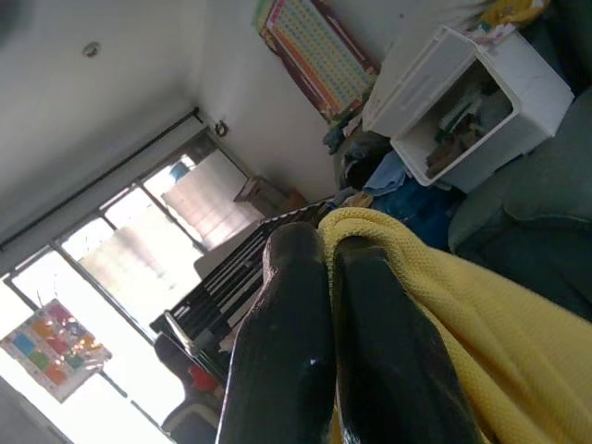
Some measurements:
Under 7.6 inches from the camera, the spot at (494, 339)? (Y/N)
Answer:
Y
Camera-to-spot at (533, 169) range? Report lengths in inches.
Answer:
33.4 inches
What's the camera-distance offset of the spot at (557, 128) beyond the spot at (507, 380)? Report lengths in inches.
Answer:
33.1 inches
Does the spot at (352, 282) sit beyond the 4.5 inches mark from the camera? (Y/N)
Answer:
N
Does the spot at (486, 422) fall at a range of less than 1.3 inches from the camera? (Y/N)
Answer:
N
